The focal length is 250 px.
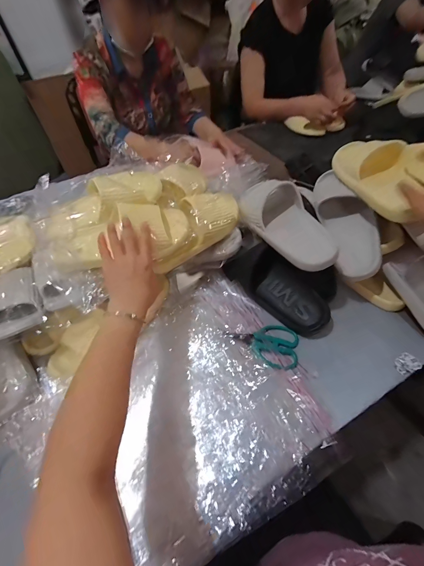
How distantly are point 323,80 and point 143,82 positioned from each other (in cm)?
85.1

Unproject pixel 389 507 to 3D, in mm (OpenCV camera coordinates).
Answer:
(622, 786, 894)

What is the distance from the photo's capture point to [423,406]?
1.043 meters

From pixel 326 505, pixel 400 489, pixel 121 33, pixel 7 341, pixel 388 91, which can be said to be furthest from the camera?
pixel 388 91

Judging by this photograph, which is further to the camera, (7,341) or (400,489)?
(400,489)

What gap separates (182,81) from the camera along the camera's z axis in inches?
39.60

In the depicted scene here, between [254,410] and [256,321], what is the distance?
17.1cm

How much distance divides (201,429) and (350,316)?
35.7 centimetres

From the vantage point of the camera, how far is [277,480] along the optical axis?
13.75 inches

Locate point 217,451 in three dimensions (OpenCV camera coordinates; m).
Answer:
(0.008, 0.247, 0.374)

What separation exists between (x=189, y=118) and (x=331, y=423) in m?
1.142

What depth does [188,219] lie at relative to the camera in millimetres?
498

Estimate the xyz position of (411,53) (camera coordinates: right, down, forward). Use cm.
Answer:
(78.6, -90.3, 100.2)

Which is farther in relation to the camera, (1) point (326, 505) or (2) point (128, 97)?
(2) point (128, 97)

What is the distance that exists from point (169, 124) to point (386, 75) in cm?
99.2

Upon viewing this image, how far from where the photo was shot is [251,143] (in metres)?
0.945

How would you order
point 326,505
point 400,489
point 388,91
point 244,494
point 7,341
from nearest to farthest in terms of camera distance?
point 244,494, point 7,341, point 326,505, point 400,489, point 388,91

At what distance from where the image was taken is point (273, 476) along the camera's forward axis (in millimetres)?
352

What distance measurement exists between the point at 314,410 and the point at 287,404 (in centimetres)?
3.9

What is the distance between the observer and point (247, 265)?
531 millimetres

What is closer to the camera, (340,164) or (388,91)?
(340,164)

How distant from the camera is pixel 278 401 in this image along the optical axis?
409 mm

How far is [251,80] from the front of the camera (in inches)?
42.93
